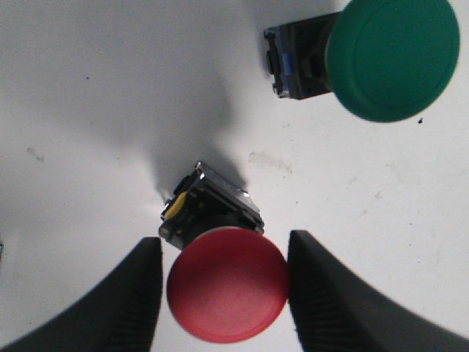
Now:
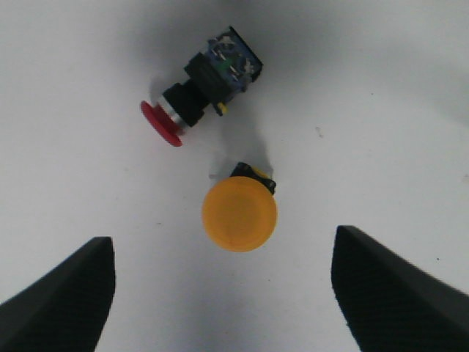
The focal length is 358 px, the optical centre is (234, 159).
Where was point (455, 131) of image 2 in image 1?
[235, 91]
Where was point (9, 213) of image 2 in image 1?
out of view
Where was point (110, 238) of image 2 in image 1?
on the gripper
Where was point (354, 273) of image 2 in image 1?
on the gripper
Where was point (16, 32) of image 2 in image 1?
out of view
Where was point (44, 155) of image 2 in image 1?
out of view
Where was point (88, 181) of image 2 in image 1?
out of view
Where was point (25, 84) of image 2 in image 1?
out of view
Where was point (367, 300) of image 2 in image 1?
on the gripper
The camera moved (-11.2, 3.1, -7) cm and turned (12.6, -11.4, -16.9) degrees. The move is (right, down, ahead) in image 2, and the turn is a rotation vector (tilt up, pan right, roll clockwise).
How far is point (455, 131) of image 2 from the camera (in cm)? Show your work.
In image 1: (235, 91)
Lens distortion: small
With the camera's turn undone = (235, 91) rotated by (-12.6, 11.4, 16.9) degrees = (314, 183)
Shift in x = 314 - 455 = -141 px
Pixels from centre = 314 - 234 = 80 px
Depth = (focal length · move right - pixels from centre · move ahead) / shift = (358 · (-11.2) - 80 · (-7)) / (-141) = (-4009.6 - (-560)) / (-141) = -3449.6 / (-141) = 24.5 cm
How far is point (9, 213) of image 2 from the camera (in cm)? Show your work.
In image 1: out of view, so can't triangulate
Depth by eye ≈ 28.4 cm
